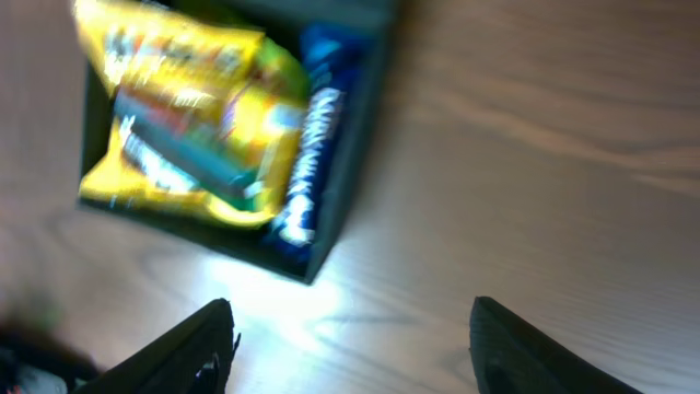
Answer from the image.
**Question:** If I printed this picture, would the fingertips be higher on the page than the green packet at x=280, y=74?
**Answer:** No.

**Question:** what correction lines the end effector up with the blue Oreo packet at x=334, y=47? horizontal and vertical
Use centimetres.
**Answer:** Move the gripper 1.0cm left and 6.2cm up.

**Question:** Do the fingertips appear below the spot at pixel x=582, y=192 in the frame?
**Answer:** Yes.

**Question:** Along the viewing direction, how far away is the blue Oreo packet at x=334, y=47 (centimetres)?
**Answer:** That's 25.2cm.

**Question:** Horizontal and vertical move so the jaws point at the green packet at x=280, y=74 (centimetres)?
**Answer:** 5.0cm left and 4.3cm up to line up with the green packet at x=280, y=74.

